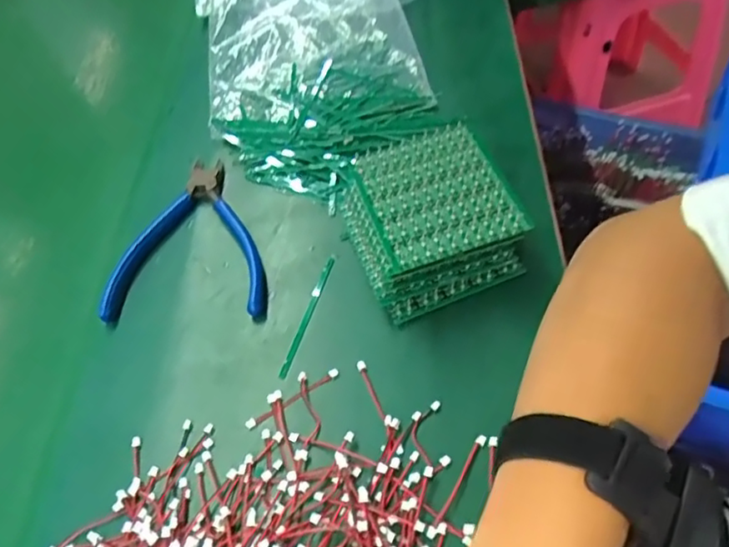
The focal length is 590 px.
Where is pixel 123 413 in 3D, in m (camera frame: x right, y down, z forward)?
(-0.139, 0.081, 0.344)

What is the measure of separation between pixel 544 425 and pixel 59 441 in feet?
0.89

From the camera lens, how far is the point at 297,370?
348 millimetres

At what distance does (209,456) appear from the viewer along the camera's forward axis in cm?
32.3

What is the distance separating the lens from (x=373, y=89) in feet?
1.59

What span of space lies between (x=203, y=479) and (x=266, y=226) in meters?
0.18

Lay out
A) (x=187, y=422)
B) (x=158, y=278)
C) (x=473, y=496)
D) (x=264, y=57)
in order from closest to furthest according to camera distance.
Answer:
(x=473, y=496)
(x=187, y=422)
(x=158, y=278)
(x=264, y=57)

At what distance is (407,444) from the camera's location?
31.4 cm

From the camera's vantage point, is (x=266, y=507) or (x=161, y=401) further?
(x=161, y=401)

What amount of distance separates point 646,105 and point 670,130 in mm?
437

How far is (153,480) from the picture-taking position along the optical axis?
1.037 feet

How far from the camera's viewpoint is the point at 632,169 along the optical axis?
931 mm

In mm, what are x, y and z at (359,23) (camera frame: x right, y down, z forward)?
(-4, -228, 542)

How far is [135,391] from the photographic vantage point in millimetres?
350

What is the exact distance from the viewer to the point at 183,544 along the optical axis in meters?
0.29

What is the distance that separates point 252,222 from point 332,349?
127 millimetres

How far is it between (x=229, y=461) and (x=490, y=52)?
0.38 m

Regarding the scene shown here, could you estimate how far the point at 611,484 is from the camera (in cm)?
23.2

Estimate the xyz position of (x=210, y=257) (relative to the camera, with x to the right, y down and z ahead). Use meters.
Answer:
(-0.107, -0.011, 0.412)

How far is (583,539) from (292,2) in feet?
1.57

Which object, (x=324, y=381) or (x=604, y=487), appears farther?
(x=324, y=381)

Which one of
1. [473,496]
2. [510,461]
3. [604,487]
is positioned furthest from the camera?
[473,496]

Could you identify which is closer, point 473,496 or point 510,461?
point 510,461
